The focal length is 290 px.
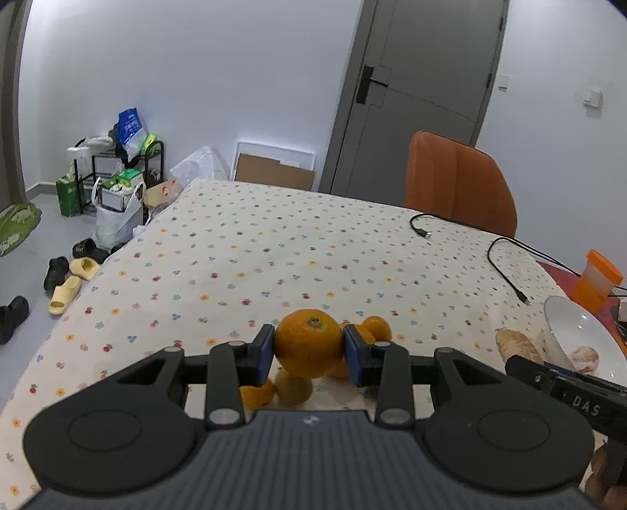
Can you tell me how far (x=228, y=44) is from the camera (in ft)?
3.977

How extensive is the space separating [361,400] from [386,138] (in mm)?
1597

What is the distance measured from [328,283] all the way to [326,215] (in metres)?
0.159

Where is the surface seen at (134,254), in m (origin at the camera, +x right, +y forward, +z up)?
(-0.182, 0.262, 0.009)

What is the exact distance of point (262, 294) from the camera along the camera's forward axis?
0.260 metres

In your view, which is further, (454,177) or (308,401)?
(454,177)

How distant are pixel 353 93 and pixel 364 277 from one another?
1420 millimetres

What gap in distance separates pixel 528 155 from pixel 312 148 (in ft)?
3.818

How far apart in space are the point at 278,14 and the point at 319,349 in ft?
5.547

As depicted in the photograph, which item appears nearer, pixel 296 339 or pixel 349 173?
pixel 296 339

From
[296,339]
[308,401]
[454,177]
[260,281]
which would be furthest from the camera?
[454,177]

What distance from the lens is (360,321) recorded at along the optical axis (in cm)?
25.6

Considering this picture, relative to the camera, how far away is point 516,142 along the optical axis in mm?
1122

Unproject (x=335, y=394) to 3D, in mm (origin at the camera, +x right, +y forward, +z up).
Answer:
(17, 189, -92)

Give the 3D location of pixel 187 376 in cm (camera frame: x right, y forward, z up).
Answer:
(-4.2, 8.9, -3.9)

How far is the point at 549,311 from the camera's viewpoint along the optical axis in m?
0.280

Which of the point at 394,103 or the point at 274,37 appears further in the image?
the point at 394,103

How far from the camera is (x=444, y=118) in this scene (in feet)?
4.699

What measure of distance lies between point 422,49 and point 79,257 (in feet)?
7.107

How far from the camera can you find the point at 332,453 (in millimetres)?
48

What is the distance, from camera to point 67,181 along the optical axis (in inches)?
53.47

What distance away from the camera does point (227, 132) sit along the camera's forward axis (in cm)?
149.4

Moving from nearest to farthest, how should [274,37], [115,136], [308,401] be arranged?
[308,401] → [274,37] → [115,136]
